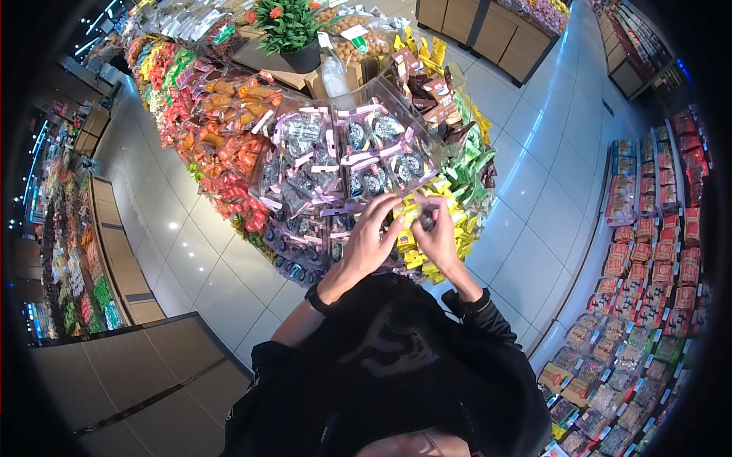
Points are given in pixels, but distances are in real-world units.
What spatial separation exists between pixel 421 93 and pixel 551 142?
87.25 inches

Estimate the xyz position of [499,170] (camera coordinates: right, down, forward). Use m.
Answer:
(2.792, -1.190, 4.082)

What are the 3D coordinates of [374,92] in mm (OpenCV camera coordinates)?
(26, -326, 492)

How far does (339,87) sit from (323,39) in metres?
0.13

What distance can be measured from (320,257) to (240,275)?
1.43 metres

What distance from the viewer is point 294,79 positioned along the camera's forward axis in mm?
448

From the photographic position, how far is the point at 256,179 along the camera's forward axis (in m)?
0.52

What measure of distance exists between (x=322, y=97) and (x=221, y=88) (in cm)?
31.1

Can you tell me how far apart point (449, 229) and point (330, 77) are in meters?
0.39

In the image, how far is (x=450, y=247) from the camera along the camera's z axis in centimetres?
41.0

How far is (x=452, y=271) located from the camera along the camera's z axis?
1.342 ft

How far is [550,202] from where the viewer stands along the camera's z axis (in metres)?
1.81

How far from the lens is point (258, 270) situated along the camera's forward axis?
1766 millimetres

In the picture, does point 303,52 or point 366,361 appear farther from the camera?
point 303,52

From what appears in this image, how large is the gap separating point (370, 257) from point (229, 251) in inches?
74.63

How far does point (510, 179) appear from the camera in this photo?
4335 millimetres

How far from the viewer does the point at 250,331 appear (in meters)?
1.69

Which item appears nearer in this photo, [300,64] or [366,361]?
[366,361]

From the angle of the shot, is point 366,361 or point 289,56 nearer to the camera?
point 366,361

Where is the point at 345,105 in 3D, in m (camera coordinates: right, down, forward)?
(-0.041, -0.292, 0.499)

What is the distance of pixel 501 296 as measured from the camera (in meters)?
1.57
